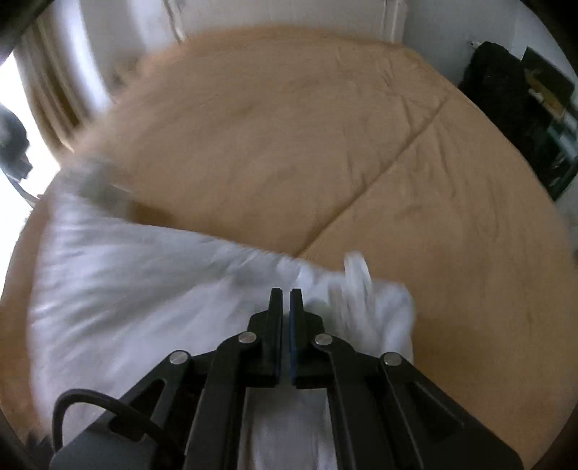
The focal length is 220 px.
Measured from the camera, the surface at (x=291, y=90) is 40 centimetres away.
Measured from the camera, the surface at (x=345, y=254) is 21 centimetres away.
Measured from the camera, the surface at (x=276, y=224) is 23 centimetres away.
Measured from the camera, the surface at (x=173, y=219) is 25 centimetres away.
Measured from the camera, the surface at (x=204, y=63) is 59 centimetres away.
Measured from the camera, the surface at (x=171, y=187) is 27 centimetres away.
